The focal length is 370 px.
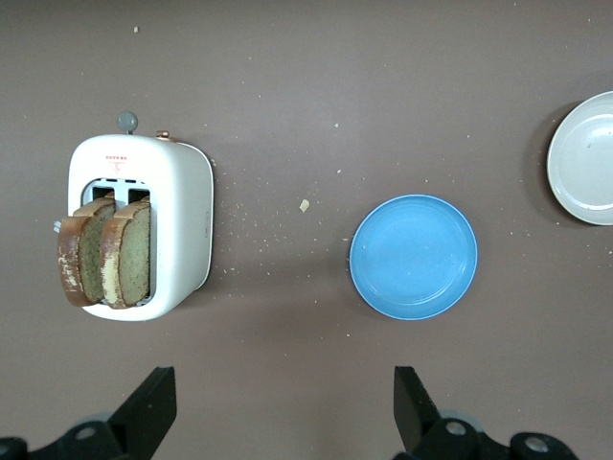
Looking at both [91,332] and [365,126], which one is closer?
[365,126]

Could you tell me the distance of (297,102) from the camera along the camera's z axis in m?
0.560

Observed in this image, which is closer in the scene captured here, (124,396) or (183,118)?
(183,118)

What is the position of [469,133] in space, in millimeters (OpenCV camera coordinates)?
(245, -154, 566)

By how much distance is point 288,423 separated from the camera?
0.637 m

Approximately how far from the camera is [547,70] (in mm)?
551

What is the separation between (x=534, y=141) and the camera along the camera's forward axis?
0.567 m

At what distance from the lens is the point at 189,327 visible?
613mm

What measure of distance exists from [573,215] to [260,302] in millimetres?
502

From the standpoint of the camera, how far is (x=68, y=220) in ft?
1.184

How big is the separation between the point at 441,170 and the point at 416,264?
0.152 m

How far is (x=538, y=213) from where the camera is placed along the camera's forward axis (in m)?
0.583

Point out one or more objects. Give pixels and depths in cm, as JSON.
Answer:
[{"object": "beige plate", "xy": [576, 162], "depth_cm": 55.2}]

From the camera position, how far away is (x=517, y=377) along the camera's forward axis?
0.622 metres

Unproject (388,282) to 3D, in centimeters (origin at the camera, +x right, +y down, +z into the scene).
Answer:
(12.6, 7.7, 59.6)

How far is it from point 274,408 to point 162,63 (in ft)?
1.912

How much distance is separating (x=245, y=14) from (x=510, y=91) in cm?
41.1
